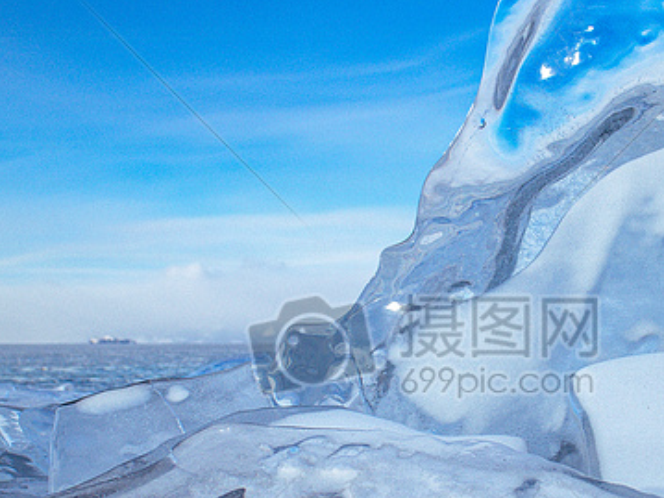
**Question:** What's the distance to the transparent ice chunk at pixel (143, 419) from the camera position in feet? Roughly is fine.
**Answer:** 5

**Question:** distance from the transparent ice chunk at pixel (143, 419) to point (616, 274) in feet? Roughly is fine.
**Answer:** 3

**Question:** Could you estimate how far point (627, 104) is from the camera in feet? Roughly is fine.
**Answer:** 5

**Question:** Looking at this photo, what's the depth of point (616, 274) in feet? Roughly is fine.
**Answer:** 4

